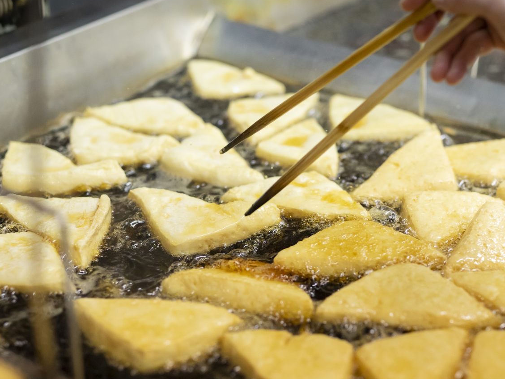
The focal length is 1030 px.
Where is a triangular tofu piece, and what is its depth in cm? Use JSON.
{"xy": [404, 301], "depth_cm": 68.2}
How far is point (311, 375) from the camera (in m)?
0.62
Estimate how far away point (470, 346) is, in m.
0.66
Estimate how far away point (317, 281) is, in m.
0.72
